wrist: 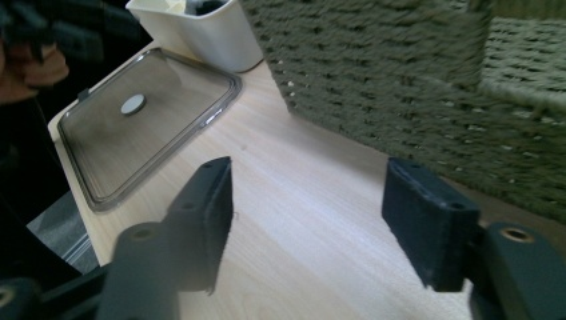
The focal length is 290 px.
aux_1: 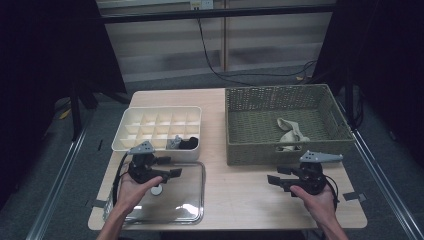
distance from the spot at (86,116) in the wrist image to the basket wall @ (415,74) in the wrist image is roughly 46 cm
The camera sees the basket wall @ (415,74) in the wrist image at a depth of 13 cm.
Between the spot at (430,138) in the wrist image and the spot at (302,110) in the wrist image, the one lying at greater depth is the spot at (302,110) in the wrist image.
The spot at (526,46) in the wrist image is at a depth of 21 cm.
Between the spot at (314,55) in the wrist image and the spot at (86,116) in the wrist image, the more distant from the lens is the spot at (86,116) in the wrist image.
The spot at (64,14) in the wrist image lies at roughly 29 cm from the camera.
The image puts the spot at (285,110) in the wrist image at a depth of 27 cm.
